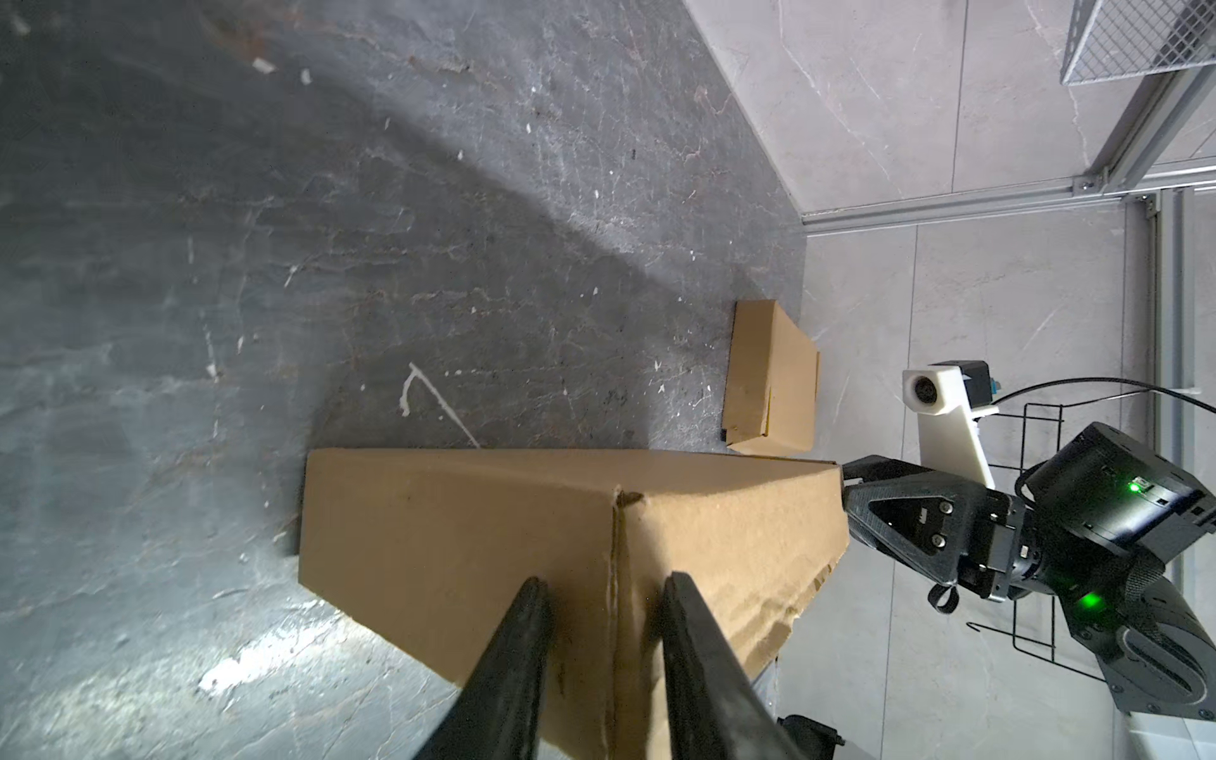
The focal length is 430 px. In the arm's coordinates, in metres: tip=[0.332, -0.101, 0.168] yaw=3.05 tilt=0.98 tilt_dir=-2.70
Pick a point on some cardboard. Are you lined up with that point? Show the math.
Cardboard: pixel (428, 534)
Going straight down, the gripper lands at: (603, 605)
Offset right in the image ≈ -0.007 m
Offset up in the image ≈ 0.002 m
Image right, in the arm's axes = (cos(yaw), sin(yaw)) = (cos(3.05), sin(3.05)) = (-0.996, 0.091)
Image up, in the arm's axes = (-sin(yaw), cos(yaw)) = (-0.091, -0.996)
Move = offset right × image right + offset up × image up = -0.007 × (-0.996, 0.091) + 0.002 × (-0.091, -0.996) = (0.007, -0.003) m
Target = tip + move = (0.332, -0.101) + (0.007, -0.003) = (0.339, -0.104) m
Distance to move = √(0.007² + (-0.003)²) = 0.008 m
Lined up (within 0.02 m)? 0.008 < 0.02, so yes
